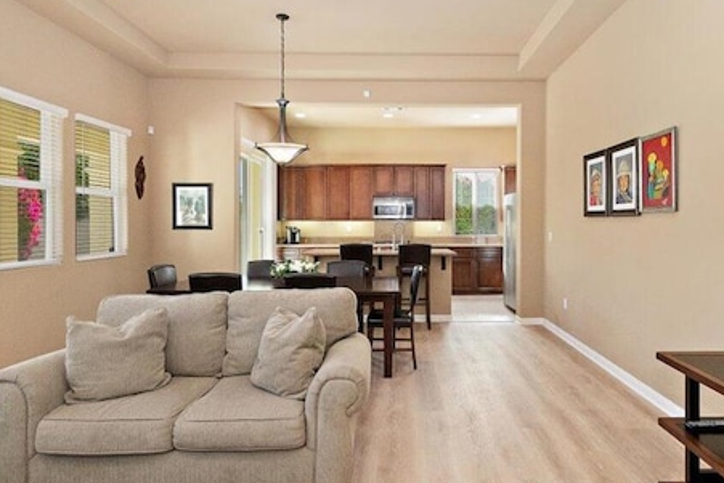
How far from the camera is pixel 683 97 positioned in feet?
12.1

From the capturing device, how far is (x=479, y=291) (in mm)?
10459

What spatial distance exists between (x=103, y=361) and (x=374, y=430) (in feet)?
5.32

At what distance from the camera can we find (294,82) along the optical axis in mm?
7411

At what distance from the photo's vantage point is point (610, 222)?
16.3 feet

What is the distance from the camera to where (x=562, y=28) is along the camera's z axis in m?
5.39

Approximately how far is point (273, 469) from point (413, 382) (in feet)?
7.61

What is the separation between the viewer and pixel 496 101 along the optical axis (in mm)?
7303

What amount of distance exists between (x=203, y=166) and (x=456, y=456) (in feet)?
17.4

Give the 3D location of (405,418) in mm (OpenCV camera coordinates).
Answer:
(291, 1175, 3852)

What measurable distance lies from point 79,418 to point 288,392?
0.88 metres

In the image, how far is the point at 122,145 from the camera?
683 centimetres

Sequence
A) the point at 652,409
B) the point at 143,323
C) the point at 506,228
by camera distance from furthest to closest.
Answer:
1. the point at 506,228
2. the point at 652,409
3. the point at 143,323

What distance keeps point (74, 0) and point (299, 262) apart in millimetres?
2852

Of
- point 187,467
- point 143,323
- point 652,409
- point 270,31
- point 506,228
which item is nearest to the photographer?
point 187,467

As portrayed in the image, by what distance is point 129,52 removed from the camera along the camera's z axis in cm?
649

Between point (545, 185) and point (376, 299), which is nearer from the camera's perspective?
point (376, 299)

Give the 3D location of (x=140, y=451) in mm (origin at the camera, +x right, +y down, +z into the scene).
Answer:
(-933, 895, 2544)

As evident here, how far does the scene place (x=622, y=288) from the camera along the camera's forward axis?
15.3ft

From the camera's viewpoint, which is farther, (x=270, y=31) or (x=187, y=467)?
(x=270, y=31)

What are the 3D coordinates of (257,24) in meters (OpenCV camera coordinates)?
(-1.02, -2.15, 6.10)

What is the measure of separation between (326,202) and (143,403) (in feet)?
25.7

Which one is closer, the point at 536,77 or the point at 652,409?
the point at 652,409
